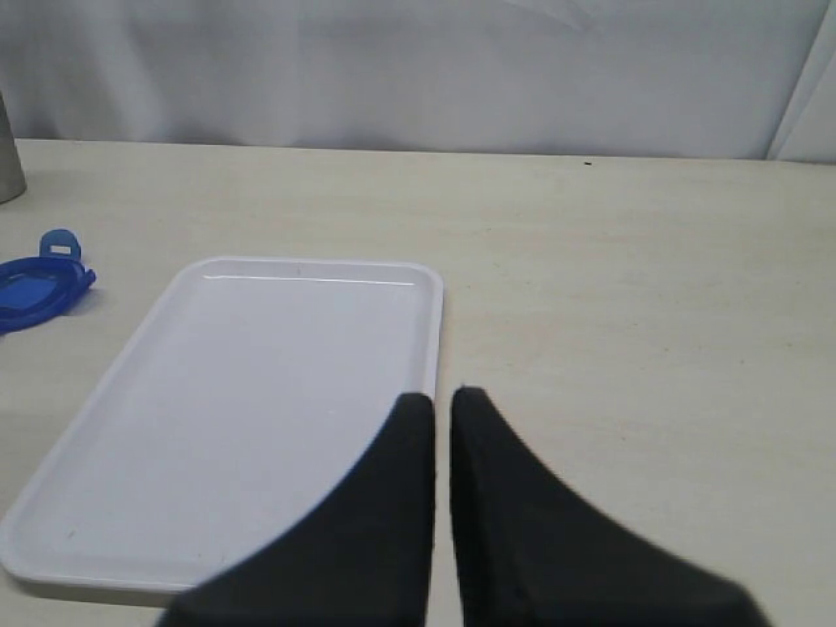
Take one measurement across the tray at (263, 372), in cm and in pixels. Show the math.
True size: about 29.2 cm
Opposite edges: (43, 582), (381, 262)
Apparent size = sqrt((381 - 43)^2 + (582 - 262)^2) = 465 px
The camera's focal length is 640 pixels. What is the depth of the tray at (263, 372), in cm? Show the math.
Distance = focal length * true size / apparent size = 640 * 29.2 / 465 = 40.2 cm
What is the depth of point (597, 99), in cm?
66.1
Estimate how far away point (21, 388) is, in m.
0.408
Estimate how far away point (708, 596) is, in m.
0.053
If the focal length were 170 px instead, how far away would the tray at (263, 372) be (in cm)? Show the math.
Distance = focal length * true size / apparent size = 170 * 29.2 / 465 = 10.7 cm
